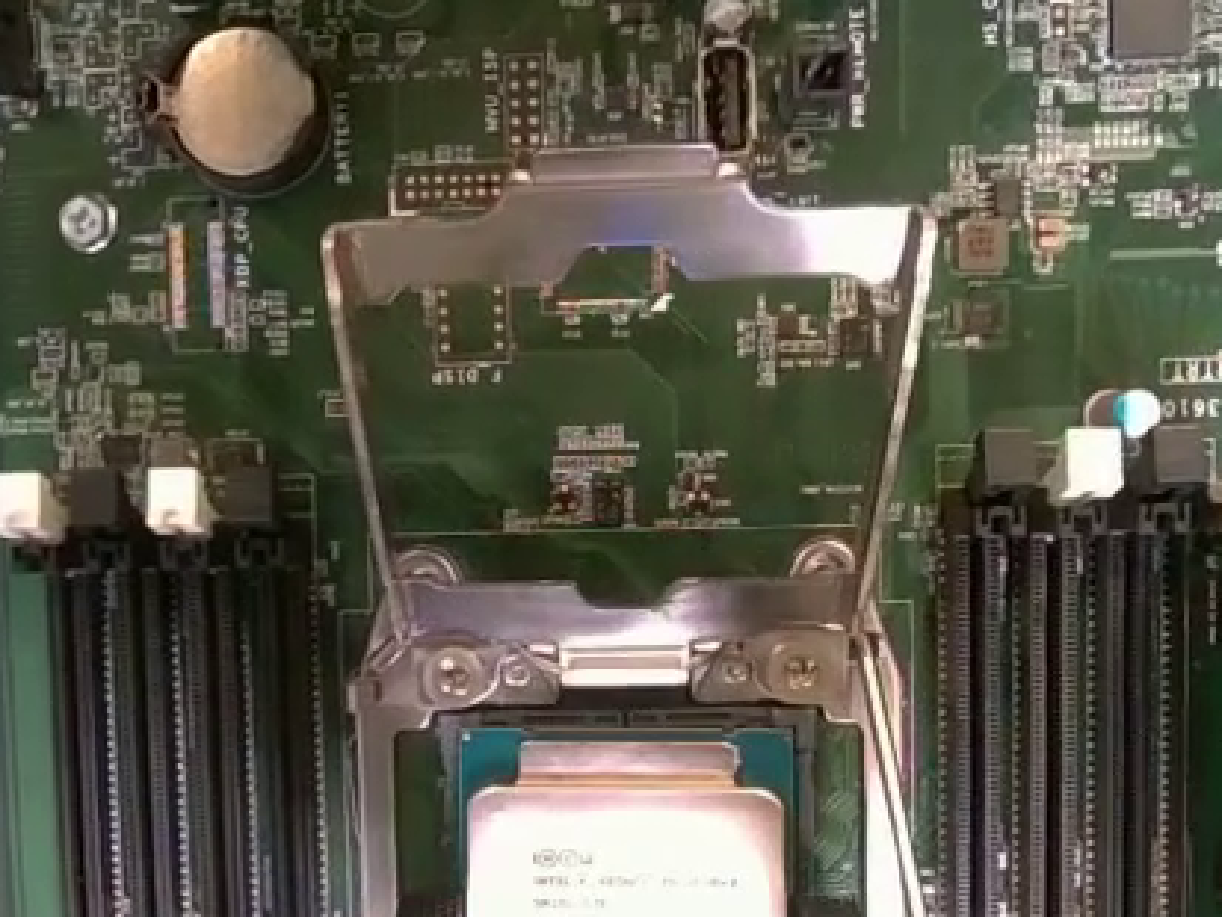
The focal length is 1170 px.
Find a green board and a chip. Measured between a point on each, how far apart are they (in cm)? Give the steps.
Green board: pixel (1193, 258), depth ≈ 15.6 cm
Chip: pixel (1155, 1), depth ≈ 15.4 cm
Difference across the image ≈ 3.5 cm
Depth difference = 15.6 − 15.4 = 0.2 cm
Distance = √(difference across the image² + depth difference²) = √(3.5² + 0.2²) = 3.5 cm
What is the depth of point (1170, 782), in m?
0.156
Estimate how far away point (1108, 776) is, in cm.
15.7
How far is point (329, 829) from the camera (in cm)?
16.5
